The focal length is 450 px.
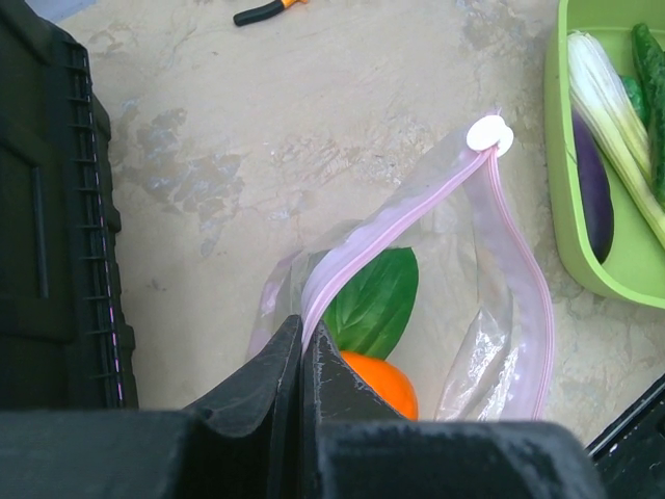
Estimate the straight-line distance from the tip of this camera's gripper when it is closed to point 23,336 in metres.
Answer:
0.20

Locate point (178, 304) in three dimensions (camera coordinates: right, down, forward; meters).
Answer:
(-0.150, 0.053, 0.434)

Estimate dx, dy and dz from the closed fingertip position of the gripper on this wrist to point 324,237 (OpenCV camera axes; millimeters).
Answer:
(0, -37, 299)

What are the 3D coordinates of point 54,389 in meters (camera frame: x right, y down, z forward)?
(-0.171, 0.086, 0.272)

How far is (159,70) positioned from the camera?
1.642 ft

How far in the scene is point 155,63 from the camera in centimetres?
50.3

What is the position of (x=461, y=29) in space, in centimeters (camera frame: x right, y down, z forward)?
(15.3, -26.0, 53.0)

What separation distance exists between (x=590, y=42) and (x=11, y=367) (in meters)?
0.59

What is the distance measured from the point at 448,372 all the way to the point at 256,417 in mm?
389

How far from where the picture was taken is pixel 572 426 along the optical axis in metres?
0.42

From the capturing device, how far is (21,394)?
24.5cm

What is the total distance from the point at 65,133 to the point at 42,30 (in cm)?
8.4

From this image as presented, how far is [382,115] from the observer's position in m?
0.50

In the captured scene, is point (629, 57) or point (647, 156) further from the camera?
point (629, 57)

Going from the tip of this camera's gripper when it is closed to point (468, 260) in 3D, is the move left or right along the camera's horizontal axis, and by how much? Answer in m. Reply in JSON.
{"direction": "right", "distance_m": 0.146}

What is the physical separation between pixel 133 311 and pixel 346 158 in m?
0.27

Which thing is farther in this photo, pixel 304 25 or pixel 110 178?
pixel 304 25

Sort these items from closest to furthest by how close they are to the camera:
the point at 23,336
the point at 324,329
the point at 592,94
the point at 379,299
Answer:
the point at 324,329
the point at 23,336
the point at 379,299
the point at 592,94

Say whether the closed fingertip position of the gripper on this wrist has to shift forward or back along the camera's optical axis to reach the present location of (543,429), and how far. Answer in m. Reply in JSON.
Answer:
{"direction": "back", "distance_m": 0.116}

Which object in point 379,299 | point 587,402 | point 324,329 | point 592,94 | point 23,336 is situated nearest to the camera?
point 324,329

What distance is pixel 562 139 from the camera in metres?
0.41

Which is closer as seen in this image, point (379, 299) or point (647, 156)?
point (379, 299)

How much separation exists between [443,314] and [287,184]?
20.7 centimetres

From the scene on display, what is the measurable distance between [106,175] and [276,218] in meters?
0.17

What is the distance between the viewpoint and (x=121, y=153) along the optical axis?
0.47 meters

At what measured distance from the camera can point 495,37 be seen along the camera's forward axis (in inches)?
20.83

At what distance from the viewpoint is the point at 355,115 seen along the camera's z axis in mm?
495
